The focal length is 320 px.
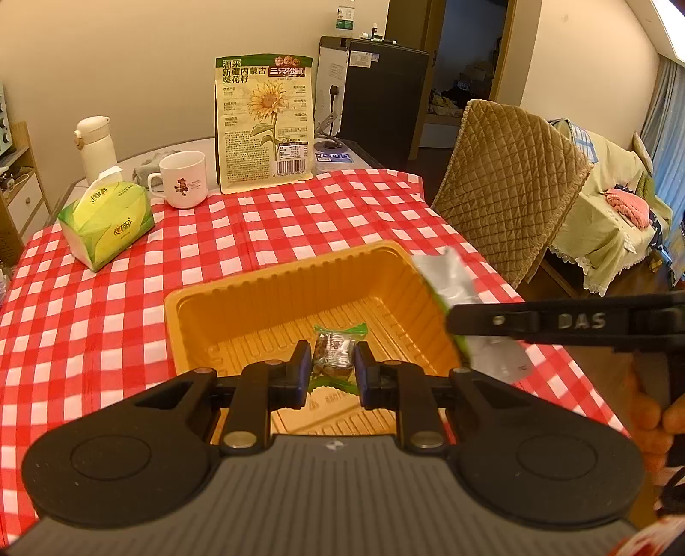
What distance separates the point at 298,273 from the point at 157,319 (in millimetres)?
184

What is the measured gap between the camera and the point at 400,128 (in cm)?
104.0

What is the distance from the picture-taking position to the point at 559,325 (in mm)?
110

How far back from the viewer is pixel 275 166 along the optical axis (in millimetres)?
590

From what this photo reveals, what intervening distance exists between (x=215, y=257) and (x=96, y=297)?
187mm

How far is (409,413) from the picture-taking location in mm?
71

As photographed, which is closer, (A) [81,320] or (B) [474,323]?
(B) [474,323]

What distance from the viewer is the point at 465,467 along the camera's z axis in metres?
0.049

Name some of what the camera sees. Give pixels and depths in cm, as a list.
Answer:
- red-checked tablecloth [299, 223]: 51.6 cm
- small green-ended candy [335, 349]: 14.3 cm
- plain beige wall [127, 63]: 78.3 cm
- tissue pack [107, 223]: 37.2 cm
- quilted chair [504, 180]: 80.3 cm
- checked tablecloth [107, 307]: 33.9 cm

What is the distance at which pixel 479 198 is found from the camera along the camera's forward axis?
89.3cm

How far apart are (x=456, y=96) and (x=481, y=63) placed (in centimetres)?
72.8

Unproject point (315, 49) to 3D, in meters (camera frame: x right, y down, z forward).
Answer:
(-0.074, -0.864, 1.028)

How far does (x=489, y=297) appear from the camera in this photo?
43.0 centimetres

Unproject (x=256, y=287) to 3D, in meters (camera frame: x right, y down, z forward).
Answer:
(-0.080, 0.017, 0.322)

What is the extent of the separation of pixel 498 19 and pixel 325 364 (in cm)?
437.6

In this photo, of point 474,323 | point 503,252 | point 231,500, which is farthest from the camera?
point 503,252

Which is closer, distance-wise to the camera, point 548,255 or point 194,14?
point 194,14

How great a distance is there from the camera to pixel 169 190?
1.594 ft
